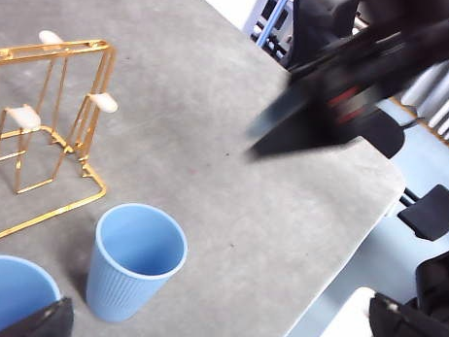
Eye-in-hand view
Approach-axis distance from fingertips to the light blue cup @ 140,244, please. 11.5 inches
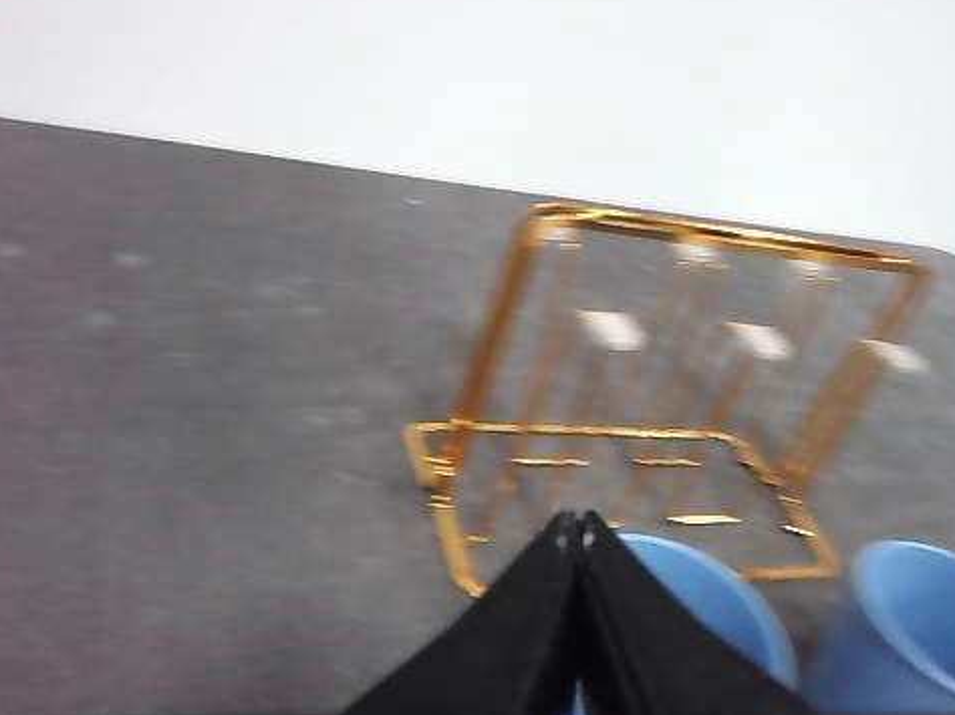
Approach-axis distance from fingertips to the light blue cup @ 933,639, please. 8.3 inches
